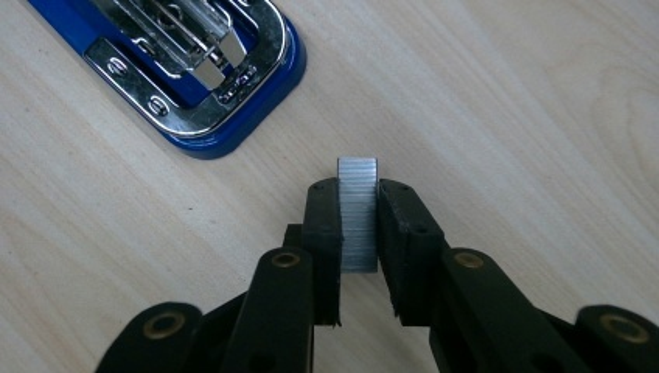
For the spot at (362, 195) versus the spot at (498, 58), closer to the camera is the spot at (362, 195).
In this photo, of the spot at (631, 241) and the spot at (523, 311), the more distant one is the spot at (631, 241).
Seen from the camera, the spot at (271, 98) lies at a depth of 11 centimetres.
